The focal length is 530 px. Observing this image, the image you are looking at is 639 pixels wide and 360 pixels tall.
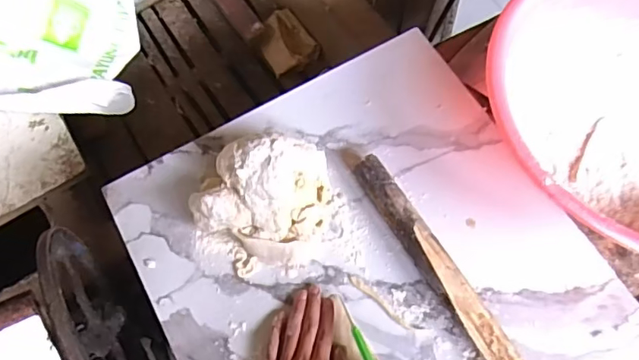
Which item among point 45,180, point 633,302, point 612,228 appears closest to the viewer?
point 612,228

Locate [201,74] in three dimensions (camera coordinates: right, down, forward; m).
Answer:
(-0.272, -0.237, 1.186)

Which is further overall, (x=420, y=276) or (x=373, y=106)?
(x=373, y=106)

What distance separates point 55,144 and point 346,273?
60.1 centimetres

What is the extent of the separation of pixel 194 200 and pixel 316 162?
6.11 inches

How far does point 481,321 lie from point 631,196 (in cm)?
25.9

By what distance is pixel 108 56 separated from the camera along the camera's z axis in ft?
3.070

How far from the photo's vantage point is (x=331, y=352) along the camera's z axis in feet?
1.907

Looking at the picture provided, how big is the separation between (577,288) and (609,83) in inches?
11.13

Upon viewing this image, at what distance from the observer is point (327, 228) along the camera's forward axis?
0.658 metres

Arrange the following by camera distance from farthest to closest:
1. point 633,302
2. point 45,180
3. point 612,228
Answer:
1. point 45,180
2. point 633,302
3. point 612,228

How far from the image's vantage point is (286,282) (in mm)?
631

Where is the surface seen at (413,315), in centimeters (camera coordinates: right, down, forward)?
(10.6, 15.8, 62.2)

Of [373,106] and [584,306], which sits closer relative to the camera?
[584,306]

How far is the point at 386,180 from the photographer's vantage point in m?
0.648

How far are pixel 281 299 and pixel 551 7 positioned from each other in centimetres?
48.6

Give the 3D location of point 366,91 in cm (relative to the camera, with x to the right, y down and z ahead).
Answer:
(6.0, -11.8, 73.0)

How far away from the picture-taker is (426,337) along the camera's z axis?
24.15 inches

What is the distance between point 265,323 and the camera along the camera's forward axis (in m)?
0.610

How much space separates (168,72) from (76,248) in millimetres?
640

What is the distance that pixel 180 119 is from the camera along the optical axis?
113.7 centimetres

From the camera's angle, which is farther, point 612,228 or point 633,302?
point 633,302

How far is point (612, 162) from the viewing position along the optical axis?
0.702 meters
